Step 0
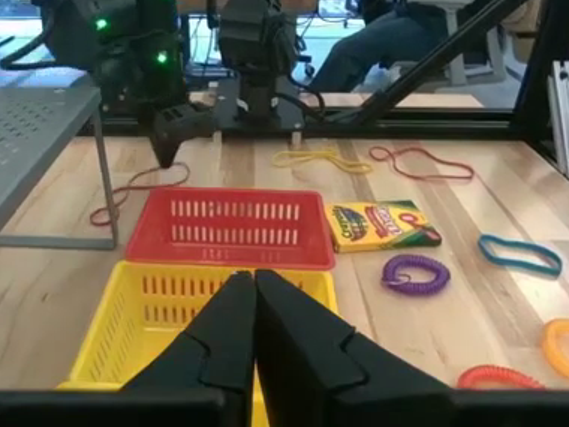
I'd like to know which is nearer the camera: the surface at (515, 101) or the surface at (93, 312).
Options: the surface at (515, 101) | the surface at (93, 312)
the surface at (93, 312)

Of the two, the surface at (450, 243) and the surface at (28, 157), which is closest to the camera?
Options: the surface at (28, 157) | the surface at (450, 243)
the surface at (28, 157)

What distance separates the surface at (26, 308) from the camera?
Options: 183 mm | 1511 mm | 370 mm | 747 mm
370 mm

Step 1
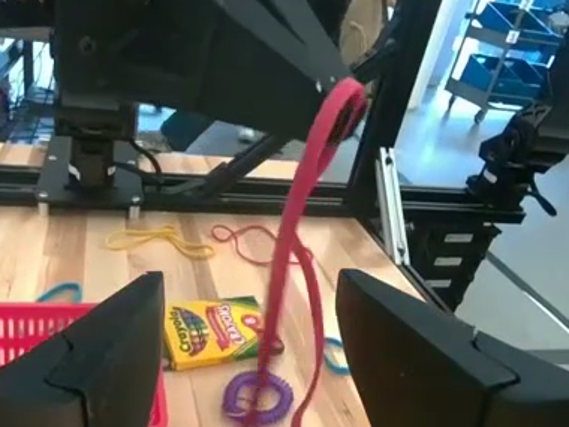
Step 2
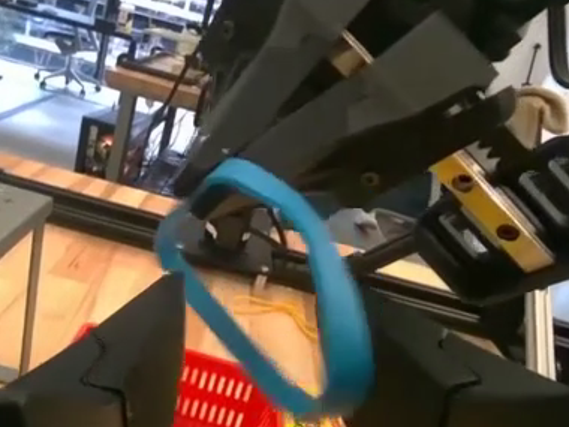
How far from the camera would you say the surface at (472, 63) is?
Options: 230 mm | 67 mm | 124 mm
124 mm

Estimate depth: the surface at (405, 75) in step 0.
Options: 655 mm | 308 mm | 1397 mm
655 mm

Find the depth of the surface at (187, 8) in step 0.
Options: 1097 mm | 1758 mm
1758 mm

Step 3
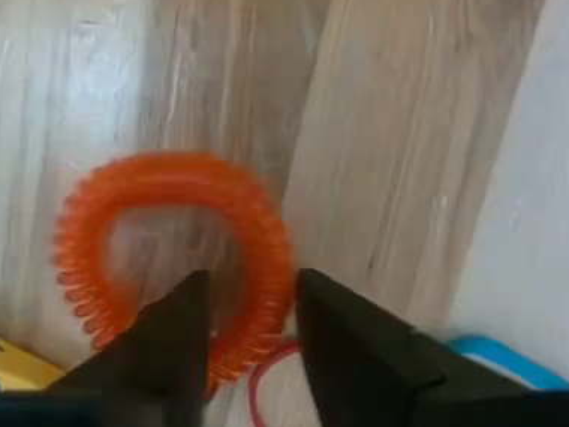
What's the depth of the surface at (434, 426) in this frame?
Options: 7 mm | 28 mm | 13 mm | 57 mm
57 mm

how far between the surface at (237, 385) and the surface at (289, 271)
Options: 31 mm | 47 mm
31 mm

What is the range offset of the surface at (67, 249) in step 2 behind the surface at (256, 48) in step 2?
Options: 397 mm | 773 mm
397 mm

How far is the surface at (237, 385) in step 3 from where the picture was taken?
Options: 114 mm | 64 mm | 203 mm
114 mm

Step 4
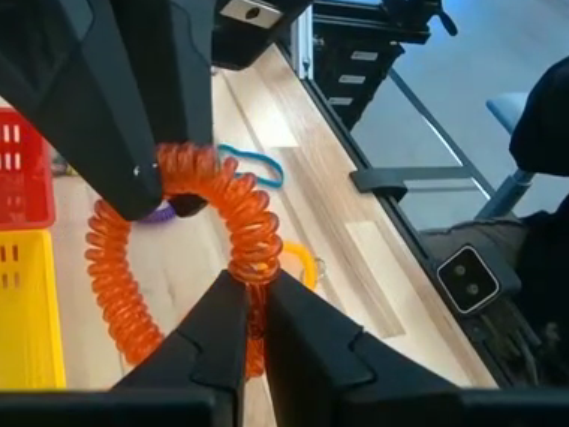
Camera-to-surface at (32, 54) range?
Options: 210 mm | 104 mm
104 mm

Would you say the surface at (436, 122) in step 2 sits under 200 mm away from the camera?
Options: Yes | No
Yes

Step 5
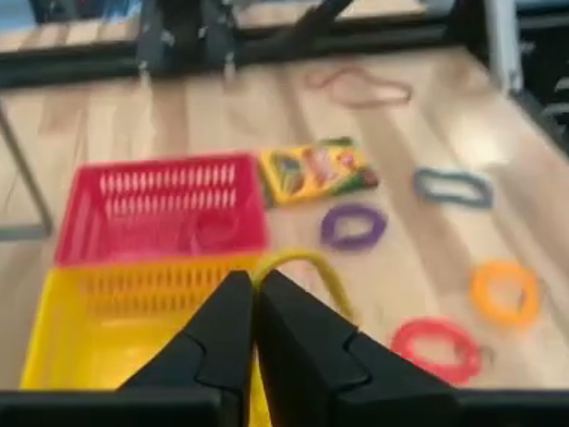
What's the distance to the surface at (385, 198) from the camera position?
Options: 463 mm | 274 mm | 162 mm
463 mm

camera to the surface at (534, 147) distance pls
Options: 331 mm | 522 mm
522 mm

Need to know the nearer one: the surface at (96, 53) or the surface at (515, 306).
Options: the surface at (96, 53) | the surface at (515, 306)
the surface at (515, 306)

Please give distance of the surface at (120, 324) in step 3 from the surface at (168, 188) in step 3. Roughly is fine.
31 mm

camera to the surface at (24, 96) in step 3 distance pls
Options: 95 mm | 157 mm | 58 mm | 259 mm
95 mm

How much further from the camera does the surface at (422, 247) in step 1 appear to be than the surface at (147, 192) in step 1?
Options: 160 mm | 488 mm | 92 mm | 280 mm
160 mm

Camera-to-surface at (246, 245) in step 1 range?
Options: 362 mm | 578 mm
578 mm

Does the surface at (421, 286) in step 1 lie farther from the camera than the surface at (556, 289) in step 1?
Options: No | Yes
No

